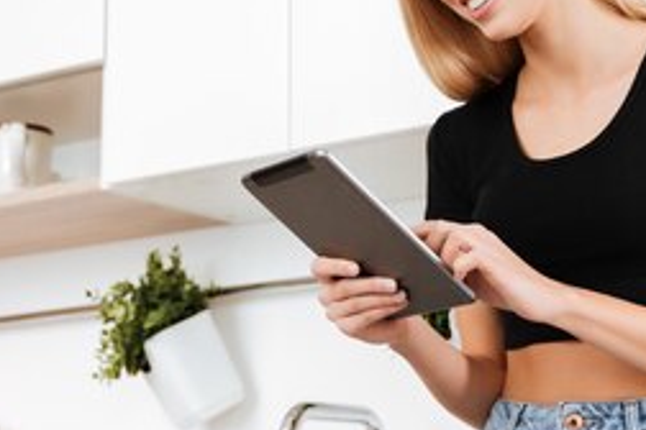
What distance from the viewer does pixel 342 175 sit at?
1.20 meters

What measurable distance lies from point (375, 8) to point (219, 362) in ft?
2.02

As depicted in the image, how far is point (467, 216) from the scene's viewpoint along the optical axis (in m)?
1.57

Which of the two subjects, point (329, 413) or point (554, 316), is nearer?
point (554, 316)

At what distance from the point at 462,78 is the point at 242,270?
2.37 feet

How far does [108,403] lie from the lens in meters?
2.34

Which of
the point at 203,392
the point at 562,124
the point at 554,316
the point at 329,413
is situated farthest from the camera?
the point at 203,392

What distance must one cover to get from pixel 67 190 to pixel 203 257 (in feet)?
0.92

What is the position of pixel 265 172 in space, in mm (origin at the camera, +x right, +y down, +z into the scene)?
(-46, -34, 1252)

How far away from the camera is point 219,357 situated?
216cm

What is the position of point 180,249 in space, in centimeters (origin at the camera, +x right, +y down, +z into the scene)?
(-21, 5, 230)

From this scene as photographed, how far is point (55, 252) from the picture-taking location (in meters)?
2.46

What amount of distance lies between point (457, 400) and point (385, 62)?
445 millimetres

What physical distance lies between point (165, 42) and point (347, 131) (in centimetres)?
33

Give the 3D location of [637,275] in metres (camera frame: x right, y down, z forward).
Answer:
(0.28, 0.05, 1.36)

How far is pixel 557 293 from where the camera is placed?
1240 mm

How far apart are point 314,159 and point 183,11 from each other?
0.82m

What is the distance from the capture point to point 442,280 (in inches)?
49.5

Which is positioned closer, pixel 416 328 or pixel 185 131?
pixel 416 328

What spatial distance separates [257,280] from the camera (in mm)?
2205

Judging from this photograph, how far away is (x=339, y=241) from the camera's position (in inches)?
51.8

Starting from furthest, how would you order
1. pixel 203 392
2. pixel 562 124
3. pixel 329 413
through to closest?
pixel 203 392 > pixel 329 413 > pixel 562 124

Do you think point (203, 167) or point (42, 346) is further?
point (42, 346)
